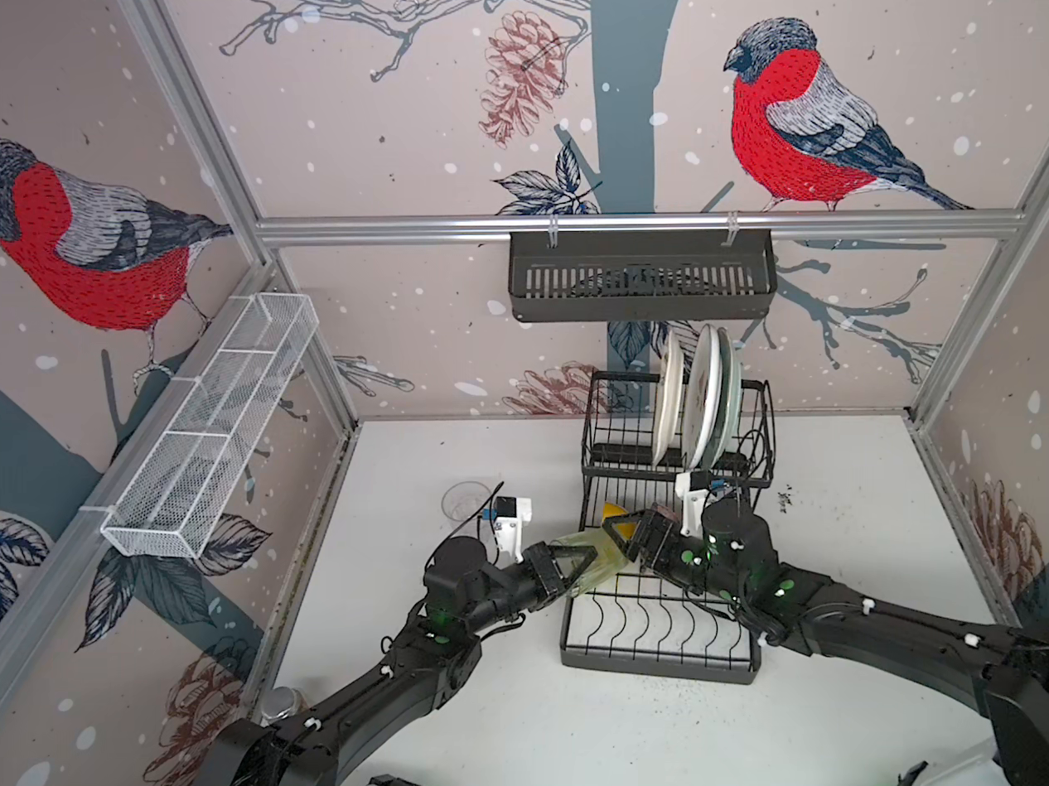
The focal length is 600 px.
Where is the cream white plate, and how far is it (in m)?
(669, 399), 0.764 m
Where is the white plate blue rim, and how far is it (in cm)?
(702, 422), 75.7 cm
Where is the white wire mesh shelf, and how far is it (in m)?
(220, 414), 0.811 m
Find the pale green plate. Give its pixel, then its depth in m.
(731, 373), 0.755 m
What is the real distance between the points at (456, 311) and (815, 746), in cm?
91.1
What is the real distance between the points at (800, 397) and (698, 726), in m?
0.715
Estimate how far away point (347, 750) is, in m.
0.475
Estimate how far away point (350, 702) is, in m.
0.511
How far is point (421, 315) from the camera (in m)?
1.094
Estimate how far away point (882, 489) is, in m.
1.117
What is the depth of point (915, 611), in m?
0.546
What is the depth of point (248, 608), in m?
0.953
